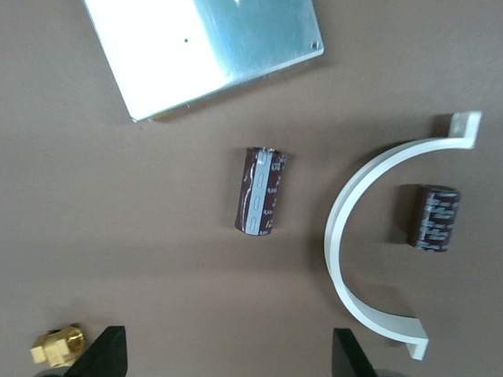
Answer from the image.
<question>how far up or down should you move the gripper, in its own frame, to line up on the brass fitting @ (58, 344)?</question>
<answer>The TCP, moving up or down in the gripper's frame to center on the brass fitting @ (58, 344), needs to go 6.1 centimetres down.</answer>
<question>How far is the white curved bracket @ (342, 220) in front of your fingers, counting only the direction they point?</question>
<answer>9.9 centimetres or so.</answer>
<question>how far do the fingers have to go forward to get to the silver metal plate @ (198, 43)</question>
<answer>6.5 centimetres forward.</answer>
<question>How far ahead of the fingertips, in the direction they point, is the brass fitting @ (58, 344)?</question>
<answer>Approx. 13.0 centimetres.</answer>
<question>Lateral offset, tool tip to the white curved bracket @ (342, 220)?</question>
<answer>For the white curved bracket @ (342, 220): 7.7 centimetres right.</answer>
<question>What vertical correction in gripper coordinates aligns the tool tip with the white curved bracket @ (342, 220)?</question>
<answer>The gripper's vertical error to the white curved bracket @ (342, 220), expressed in its own frame, is 5.0 centimetres up.</answer>
